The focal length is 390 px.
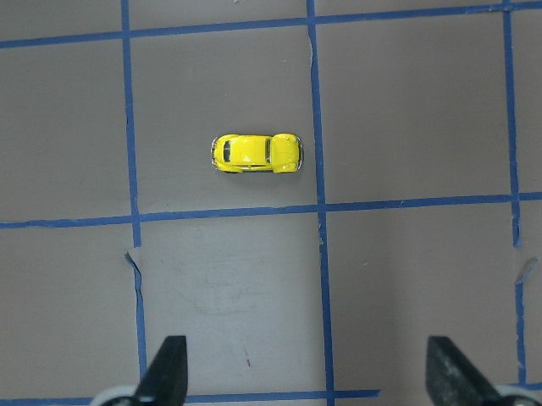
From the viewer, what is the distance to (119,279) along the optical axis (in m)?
0.51

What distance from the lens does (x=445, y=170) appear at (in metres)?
0.49

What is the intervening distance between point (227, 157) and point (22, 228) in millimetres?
294

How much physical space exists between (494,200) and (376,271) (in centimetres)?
17.2

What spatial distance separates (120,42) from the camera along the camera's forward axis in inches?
20.06

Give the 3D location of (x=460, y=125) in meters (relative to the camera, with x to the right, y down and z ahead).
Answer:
(0.233, -0.097, 0.492)

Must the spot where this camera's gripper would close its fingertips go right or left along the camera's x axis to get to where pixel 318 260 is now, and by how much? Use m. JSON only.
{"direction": "right", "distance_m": 0.044}

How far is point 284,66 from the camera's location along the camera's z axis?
0.50 m

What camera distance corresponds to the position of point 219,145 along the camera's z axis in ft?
1.57

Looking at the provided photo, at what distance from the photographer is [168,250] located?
20.10 inches

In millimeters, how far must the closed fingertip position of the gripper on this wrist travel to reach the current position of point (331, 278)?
349

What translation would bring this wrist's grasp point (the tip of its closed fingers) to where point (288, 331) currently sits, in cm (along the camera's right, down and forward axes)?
(0.6, 10.8, 34.4)

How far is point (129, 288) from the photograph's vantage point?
513 mm

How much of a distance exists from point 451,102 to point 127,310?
0.49 metres

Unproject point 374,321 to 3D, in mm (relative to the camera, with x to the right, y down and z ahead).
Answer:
(127, 153, 500)

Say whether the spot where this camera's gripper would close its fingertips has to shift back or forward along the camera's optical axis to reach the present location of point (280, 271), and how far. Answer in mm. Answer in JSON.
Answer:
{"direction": "forward", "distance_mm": 344}

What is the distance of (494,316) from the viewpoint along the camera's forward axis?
49.3 cm

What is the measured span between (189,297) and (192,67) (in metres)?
0.30

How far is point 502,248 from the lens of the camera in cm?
49.1

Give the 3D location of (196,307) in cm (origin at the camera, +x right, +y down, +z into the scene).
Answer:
(-10.2, 13.7, 51.0)

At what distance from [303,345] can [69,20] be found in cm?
52.2

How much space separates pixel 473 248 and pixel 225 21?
0.43 meters
